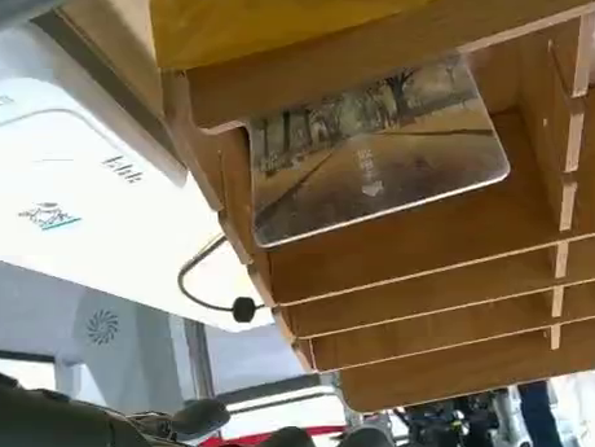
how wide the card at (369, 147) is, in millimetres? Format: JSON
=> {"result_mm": 56}
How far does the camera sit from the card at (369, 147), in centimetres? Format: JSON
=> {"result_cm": 13.0}
